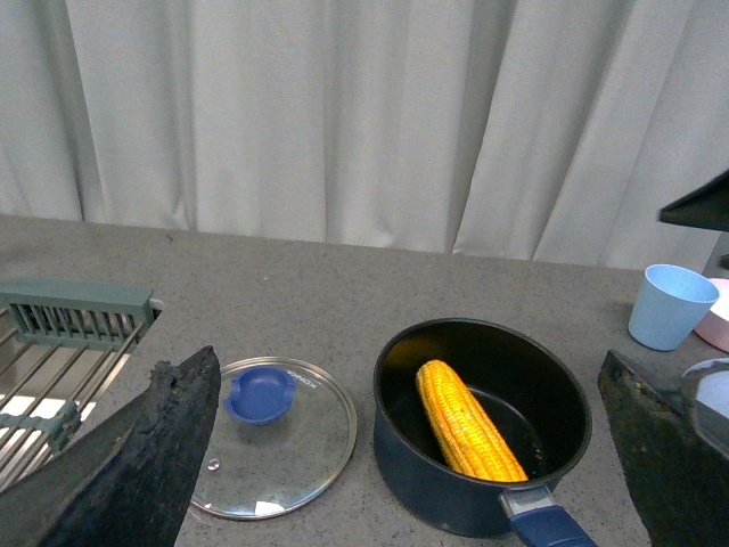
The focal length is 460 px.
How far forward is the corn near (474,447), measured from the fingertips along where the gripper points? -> Roughly 152 mm ahead of the tips.
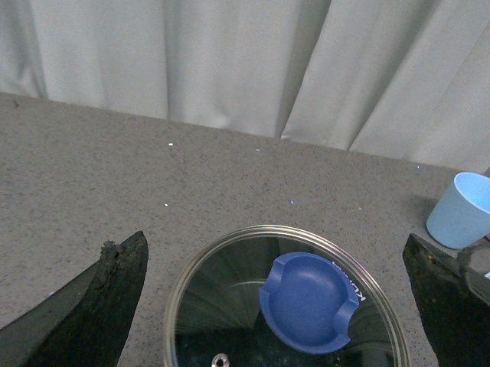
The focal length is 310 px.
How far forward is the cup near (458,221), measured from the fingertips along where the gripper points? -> Roughly 230 mm ahead of the tips.
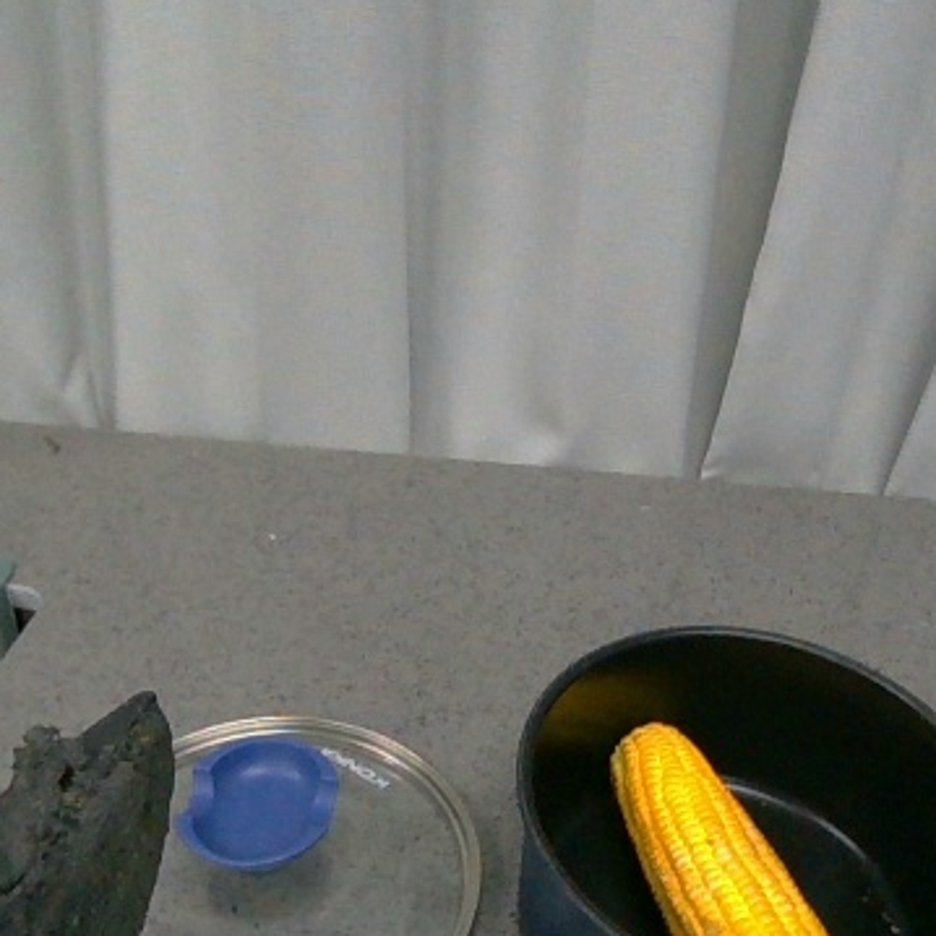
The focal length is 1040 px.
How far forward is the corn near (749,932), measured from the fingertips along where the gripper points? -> Roughly 151 mm ahead of the tips.
